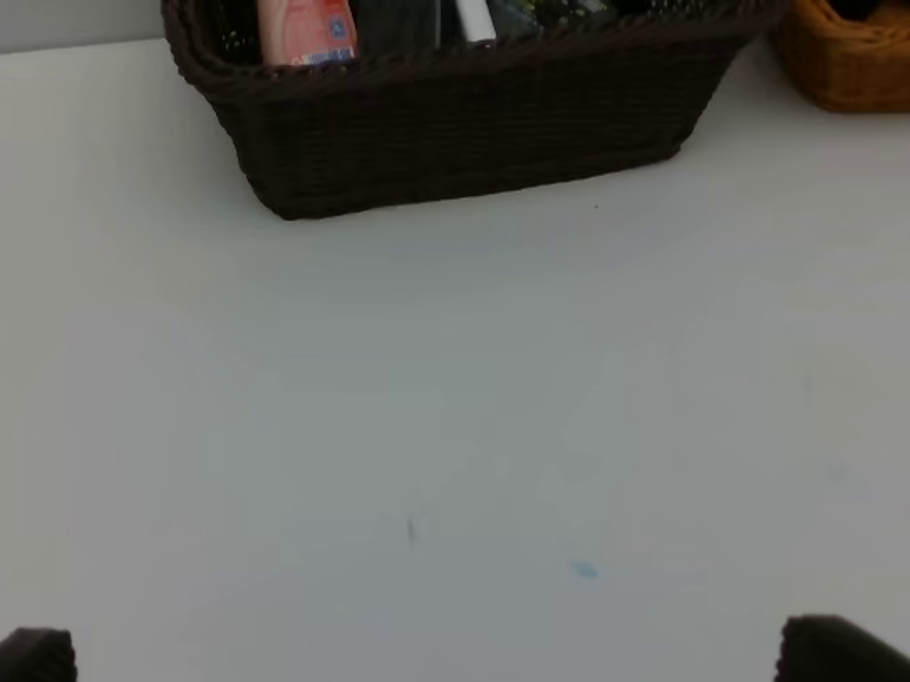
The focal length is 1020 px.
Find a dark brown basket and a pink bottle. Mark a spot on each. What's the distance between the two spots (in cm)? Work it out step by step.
Dark brown basket: pixel (582, 101), depth ≈ 46.7 cm
Pink bottle: pixel (304, 32), depth ≈ 48.1 cm
Gap across the image ≈ 13.3 cm
Depth gap = 48.1 − 46.7 = 1.4 cm
Total distance = √(gap across the image² + depth gap²) = √(13.3² + 1.4²) = 13.4 cm
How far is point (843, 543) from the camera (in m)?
0.393
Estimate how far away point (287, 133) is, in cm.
45.0
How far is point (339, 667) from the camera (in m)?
0.363
